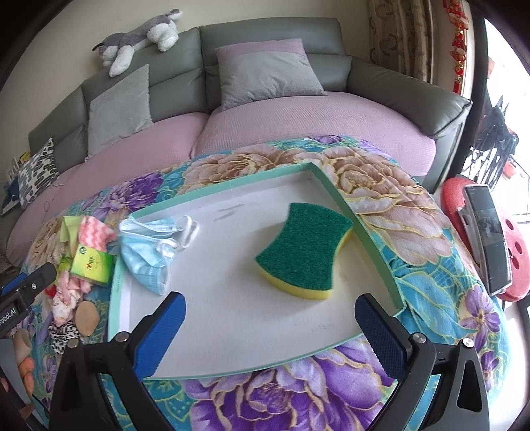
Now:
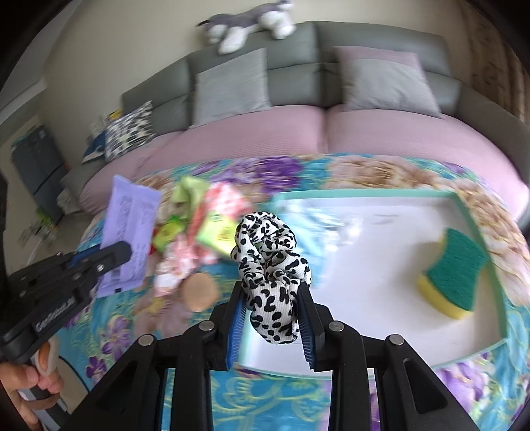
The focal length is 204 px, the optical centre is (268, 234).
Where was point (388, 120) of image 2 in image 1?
[261, 110]
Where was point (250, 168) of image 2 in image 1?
[122, 193]
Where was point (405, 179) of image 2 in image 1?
[260, 164]
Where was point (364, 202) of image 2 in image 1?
[207, 201]
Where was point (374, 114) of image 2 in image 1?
[249, 107]
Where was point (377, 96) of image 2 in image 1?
[253, 89]
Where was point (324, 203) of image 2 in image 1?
[168, 212]
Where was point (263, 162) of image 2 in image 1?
[133, 184]
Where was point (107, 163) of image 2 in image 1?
[23, 212]
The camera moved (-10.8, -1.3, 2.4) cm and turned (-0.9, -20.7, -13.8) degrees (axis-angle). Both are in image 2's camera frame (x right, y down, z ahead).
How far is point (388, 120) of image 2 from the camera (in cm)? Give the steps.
Same point in image 1: (261, 110)
Lens distortion: too large to triangulate
Estimated depth ≈ 48.7 cm
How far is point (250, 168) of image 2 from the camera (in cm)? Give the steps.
Same point in image 1: (122, 193)
Lens distortion: too large to triangulate
Estimated depth ≈ 42.4 cm
